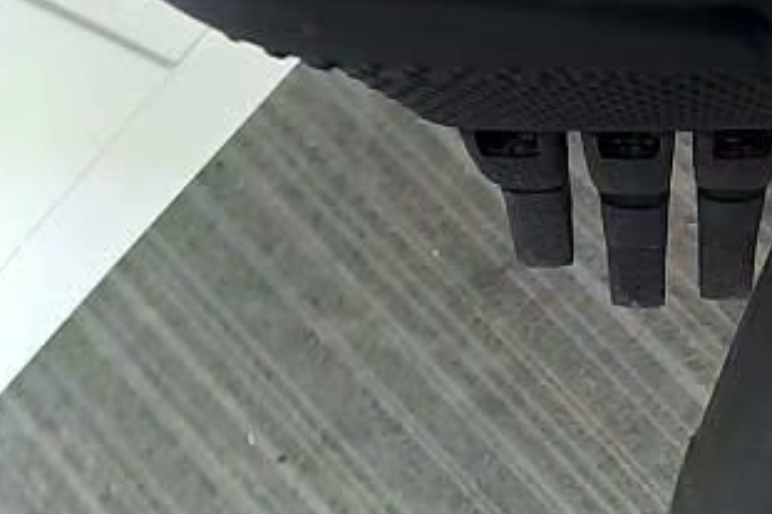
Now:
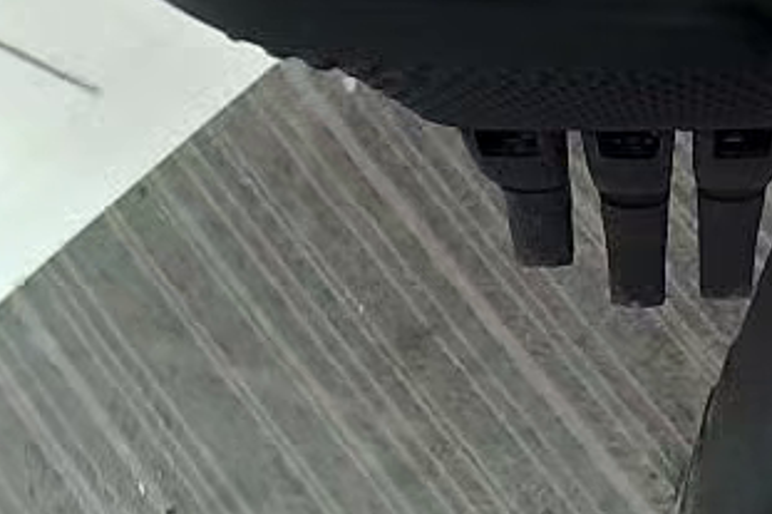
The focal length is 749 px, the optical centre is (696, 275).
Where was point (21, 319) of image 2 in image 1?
[121, 294]
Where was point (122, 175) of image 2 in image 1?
[201, 153]
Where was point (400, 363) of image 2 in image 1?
[478, 301]
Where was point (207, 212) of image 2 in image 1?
[281, 178]
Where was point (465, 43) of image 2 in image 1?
on the gripper
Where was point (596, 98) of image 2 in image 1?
on the gripper
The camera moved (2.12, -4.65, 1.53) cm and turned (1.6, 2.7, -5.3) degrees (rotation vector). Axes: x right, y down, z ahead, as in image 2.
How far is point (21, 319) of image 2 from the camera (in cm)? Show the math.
Match in image 1: (121, 294)
Lens distortion: small
Corrected for the turn = (121, 294) rotated by (-1.6, -2.7, 5.3) degrees = (62, 259)
Parallax in y = 259 - 319 = -60 px
Pixels from centre = 259 - 275 = -16 px
Depth = (focal length × move down - pixels from centre × move ahead) / parallax = (749 × (-4.65) - (-16) × 1.53) / (-60) = (-3482.85 - (-24.48)) / (-60) = -3458.37 / (-60) = 57.6 cm
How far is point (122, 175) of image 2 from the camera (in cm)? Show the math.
Match in image 1: (201, 153)
Lens distortion: small
Corrected for the turn = (201, 153) rotated by (-1.6, -2.7, 5.3) degrees = (164, 123)
Parallax in y = 123 - 175 = -52 px
Pixels from centre = 123 - 275 = -152 px
Depth = (focal length × move down - pixels from centre × move ahead) / parallax = (749 × (-4.65) - (-152) × 1.53) / (-52) = (-3482.85 - (-232.56)) / (-52) = -3250.29 / (-52) = 62.5 cm
